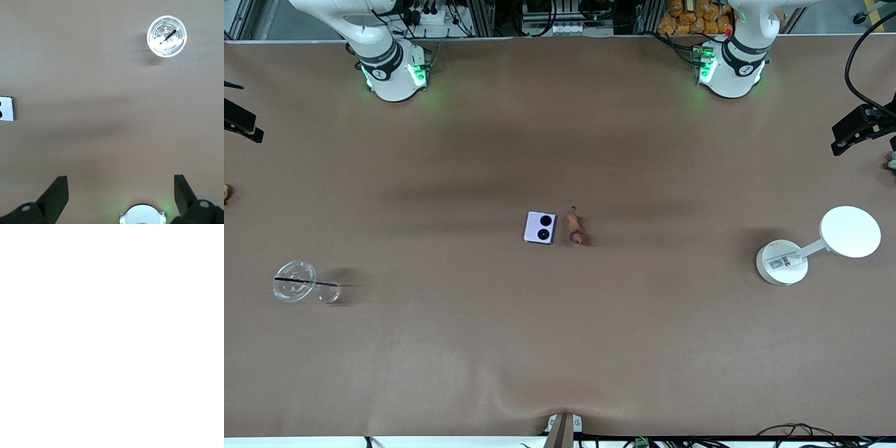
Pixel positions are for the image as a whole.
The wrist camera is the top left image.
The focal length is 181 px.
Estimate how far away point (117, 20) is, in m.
0.564
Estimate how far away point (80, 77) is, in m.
0.608
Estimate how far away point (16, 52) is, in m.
0.594
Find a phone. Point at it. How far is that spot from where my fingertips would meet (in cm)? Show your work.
Where the fingertips would meet: at (121, 178), depth ≈ 16.4 cm
Phone: at (3, 108), depth ≈ 62.3 cm
Forward = object depth - fingertip depth = 62.3 - 16.4 = 45.9 cm
Right of the fingertips ≈ -44.1 cm
Down from the fingertips ≈ -7.5 cm
Distance = sqrt(forward^2 + right^2 + down^2) = sqrt(45.9^2 + (-44.1)^2 + (-7.5)^2) = 64.1 cm
